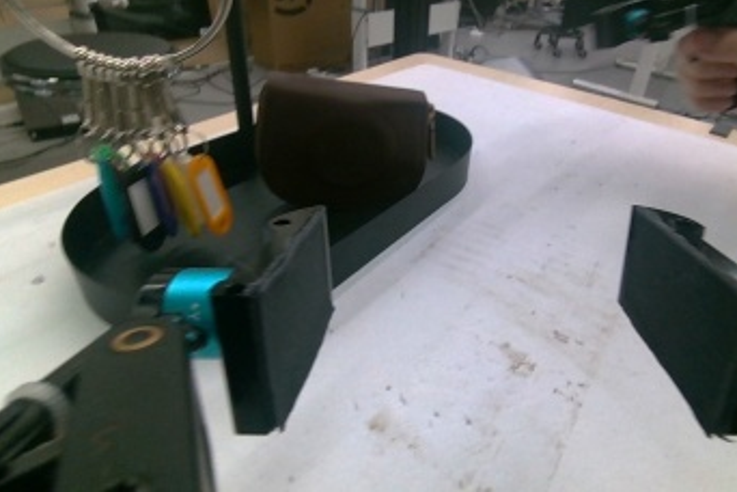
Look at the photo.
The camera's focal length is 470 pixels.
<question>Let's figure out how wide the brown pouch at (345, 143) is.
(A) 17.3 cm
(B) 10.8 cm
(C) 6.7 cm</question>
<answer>(B)</answer>
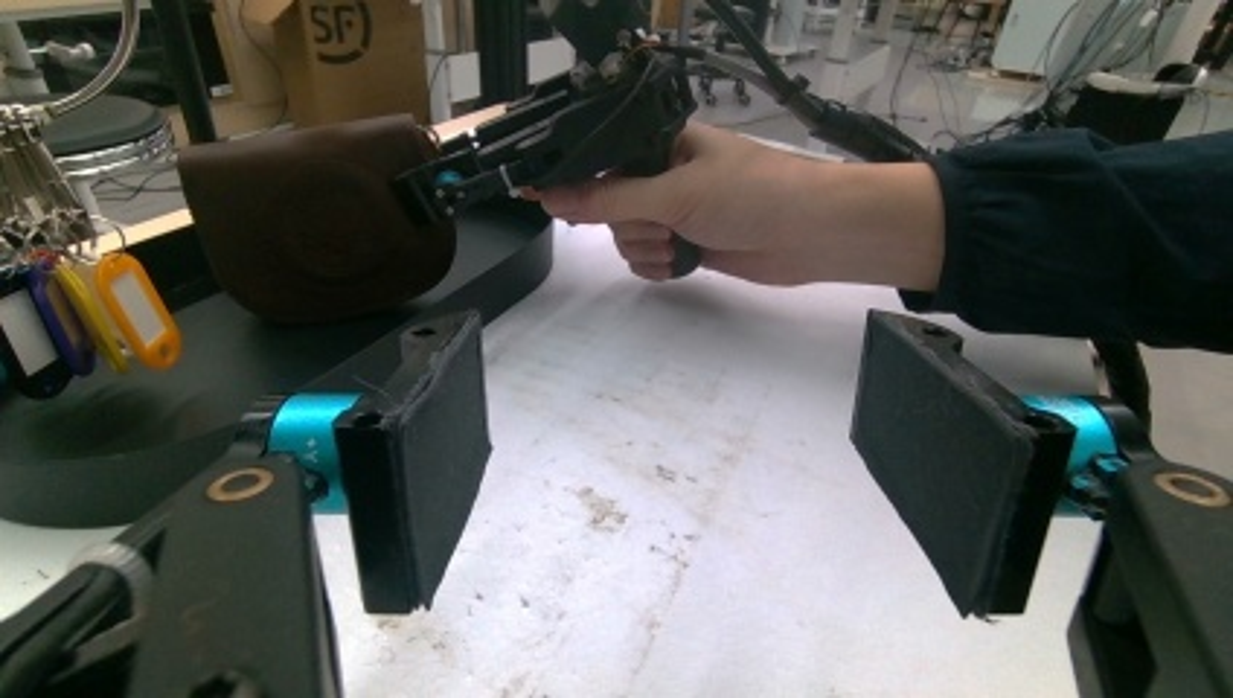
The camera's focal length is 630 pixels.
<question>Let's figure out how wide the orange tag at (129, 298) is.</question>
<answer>1.7 cm</answer>
